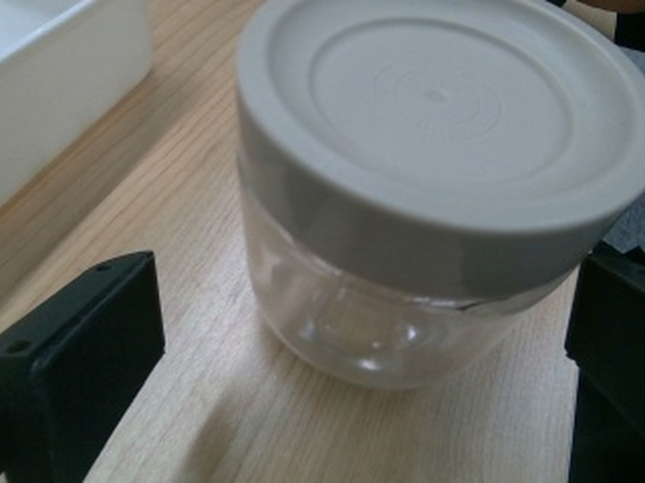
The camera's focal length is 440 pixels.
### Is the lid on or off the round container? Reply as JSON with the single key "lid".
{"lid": "on"}

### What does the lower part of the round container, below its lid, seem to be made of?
It seems to be made of clear plastic or glass.

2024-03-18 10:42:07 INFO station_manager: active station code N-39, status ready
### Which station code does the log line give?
The log line gives the station code N-39.

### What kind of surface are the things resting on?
They are resting on a light surface with a wood grain.

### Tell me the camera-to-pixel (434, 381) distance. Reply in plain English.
Looks like 131 mm.

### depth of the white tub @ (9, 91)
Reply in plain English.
Close to 132 mm.

